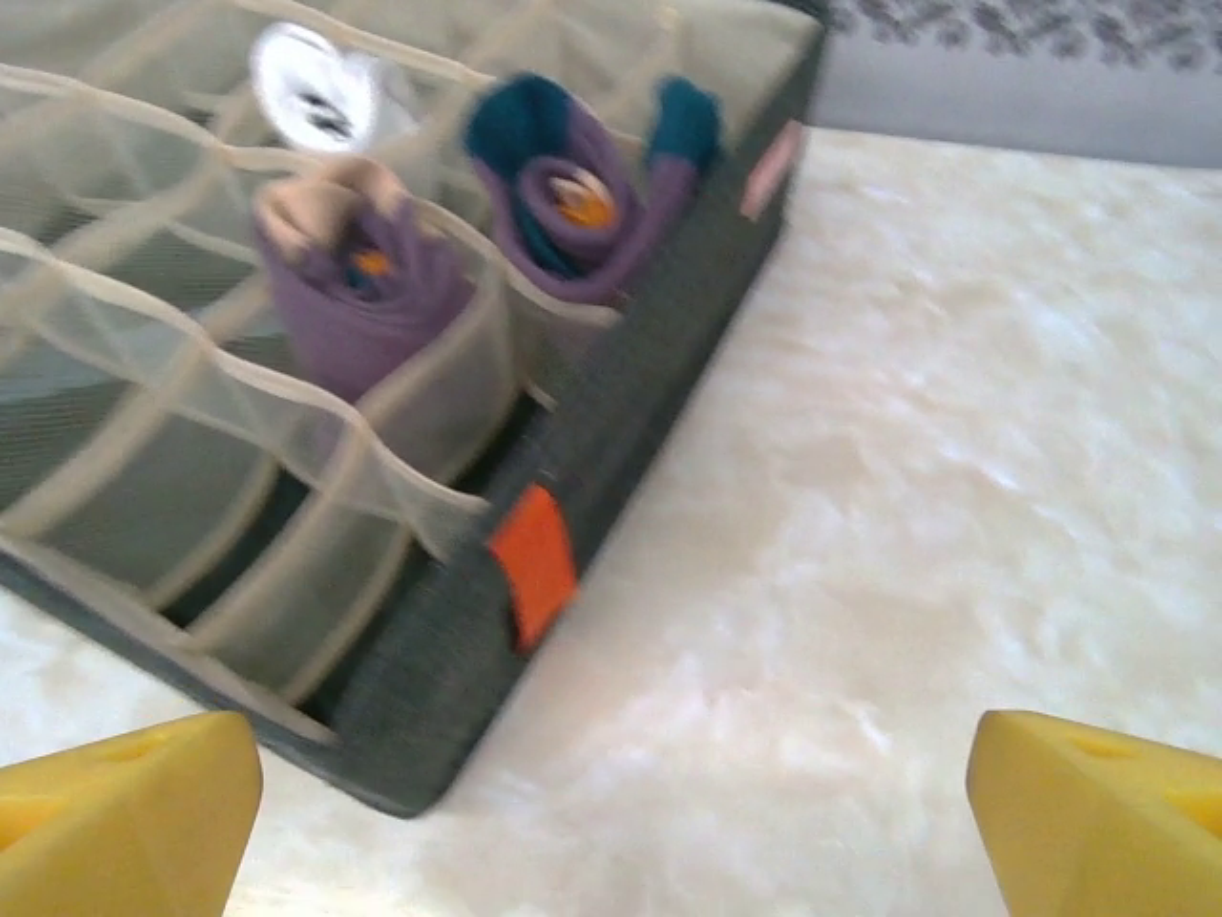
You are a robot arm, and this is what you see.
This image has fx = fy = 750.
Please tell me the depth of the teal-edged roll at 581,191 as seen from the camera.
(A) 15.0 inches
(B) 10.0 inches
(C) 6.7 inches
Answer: B
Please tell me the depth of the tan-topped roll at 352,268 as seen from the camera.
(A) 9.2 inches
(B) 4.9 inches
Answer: A
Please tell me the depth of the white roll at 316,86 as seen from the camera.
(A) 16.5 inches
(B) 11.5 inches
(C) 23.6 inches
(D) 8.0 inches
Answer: B
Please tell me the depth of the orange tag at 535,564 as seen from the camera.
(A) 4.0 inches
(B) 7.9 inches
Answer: B
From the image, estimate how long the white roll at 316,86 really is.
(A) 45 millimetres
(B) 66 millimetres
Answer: B
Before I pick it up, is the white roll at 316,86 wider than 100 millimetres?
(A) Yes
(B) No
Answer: B
